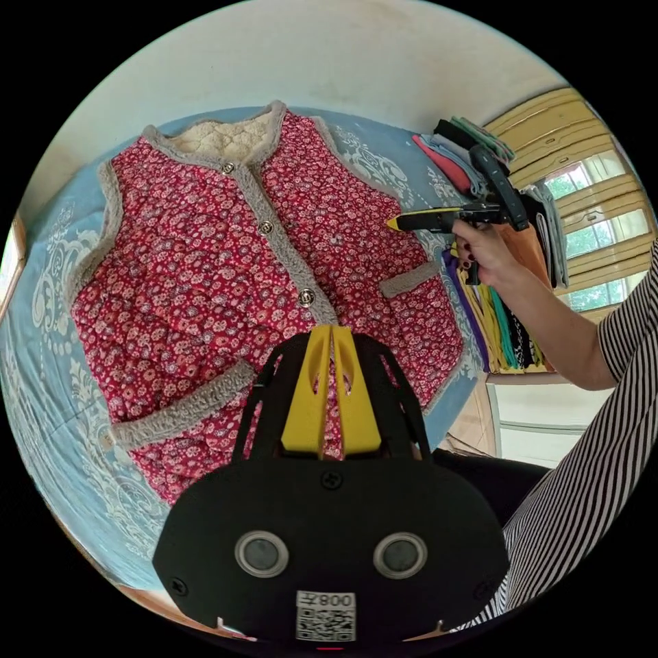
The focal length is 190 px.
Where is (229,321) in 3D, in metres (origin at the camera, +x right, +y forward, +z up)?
(-0.141, 0.243, 0.020)

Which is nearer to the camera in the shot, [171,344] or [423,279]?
[171,344]

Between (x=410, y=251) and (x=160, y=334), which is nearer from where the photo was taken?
(x=160, y=334)

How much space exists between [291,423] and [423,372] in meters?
0.344

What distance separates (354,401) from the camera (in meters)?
0.077

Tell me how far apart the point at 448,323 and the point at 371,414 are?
388 millimetres

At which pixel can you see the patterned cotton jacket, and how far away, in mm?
(260, 275), 264 mm

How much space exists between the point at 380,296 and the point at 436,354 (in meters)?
0.167

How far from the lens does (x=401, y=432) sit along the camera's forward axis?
65 millimetres

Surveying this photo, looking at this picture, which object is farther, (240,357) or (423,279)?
(423,279)

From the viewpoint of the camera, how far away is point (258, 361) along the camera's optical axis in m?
0.251

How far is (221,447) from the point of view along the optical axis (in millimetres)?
213

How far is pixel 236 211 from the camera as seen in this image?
248 millimetres

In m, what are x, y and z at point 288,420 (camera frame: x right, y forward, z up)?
(-0.017, 0.070, -0.033)

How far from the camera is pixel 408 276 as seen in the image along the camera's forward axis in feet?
1.142

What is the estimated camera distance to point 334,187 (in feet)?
1.109

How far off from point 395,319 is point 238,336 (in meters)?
0.272

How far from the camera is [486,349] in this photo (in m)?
0.526
